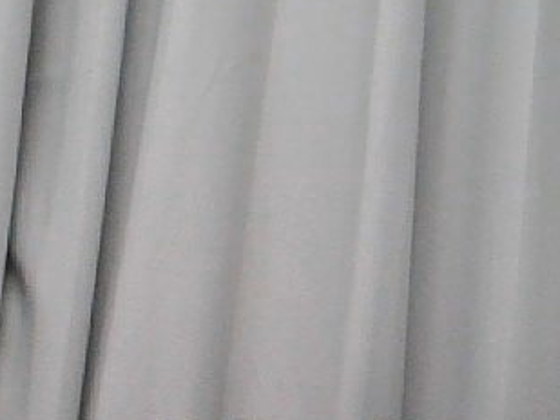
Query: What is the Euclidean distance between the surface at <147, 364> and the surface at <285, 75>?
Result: Estimated: 26.3 cm.
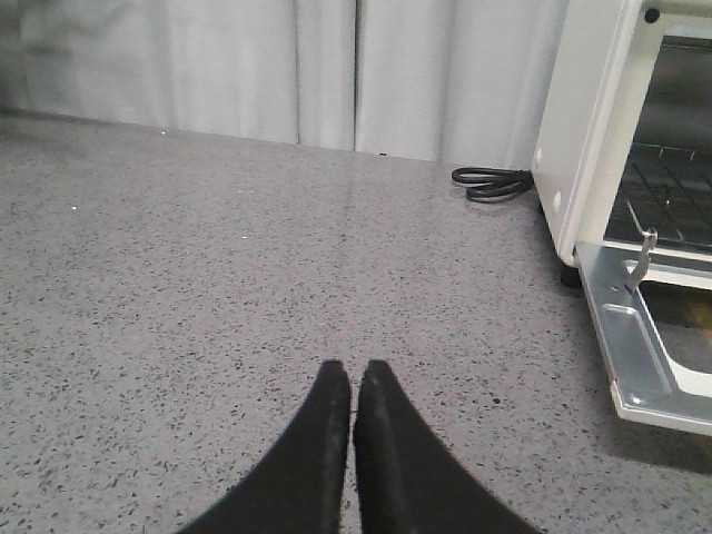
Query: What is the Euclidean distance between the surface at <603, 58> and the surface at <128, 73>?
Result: Estimated: 57.1 cm.
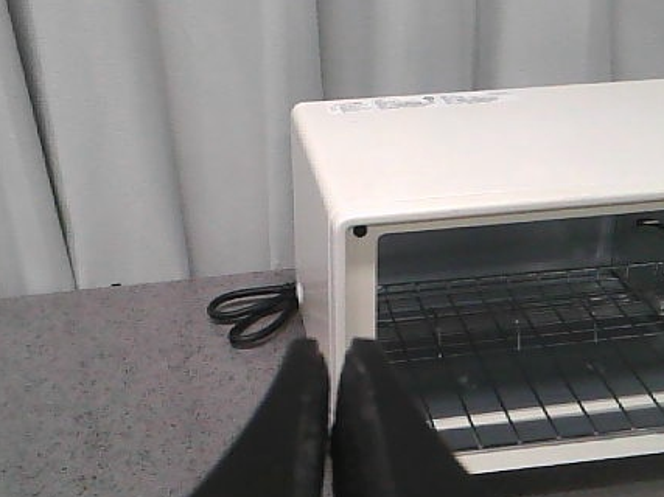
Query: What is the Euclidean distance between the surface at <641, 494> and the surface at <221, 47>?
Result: Estimated: 46.8 cm.
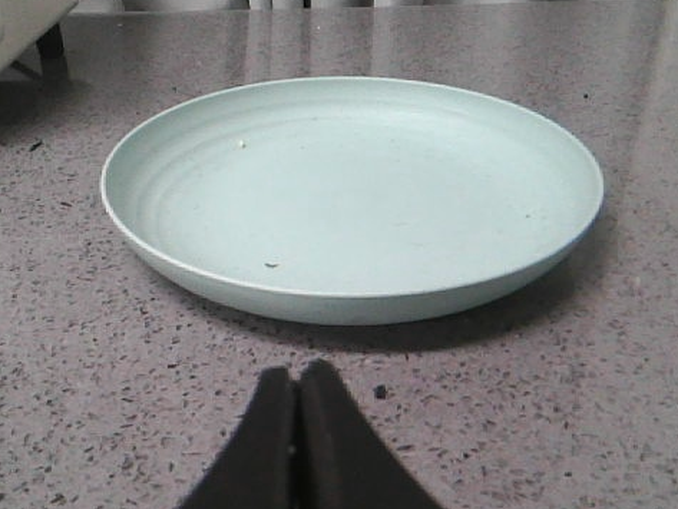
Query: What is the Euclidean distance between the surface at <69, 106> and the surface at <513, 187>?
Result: Estimated: 26.7 cm.
